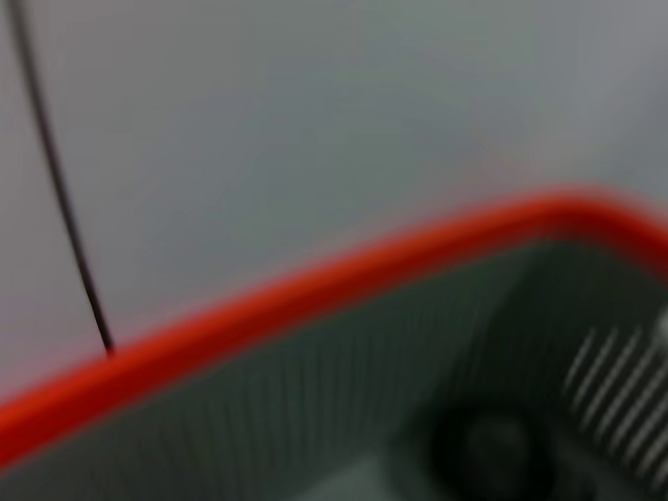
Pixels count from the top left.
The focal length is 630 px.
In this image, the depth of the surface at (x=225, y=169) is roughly 21 cm.
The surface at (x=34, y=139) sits 17 cm from the camera.
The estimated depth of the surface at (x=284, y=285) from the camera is 27 cm.
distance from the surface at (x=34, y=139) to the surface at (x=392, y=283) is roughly 17 cm
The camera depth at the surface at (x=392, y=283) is 30 cm.
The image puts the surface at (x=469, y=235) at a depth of 31 cm.
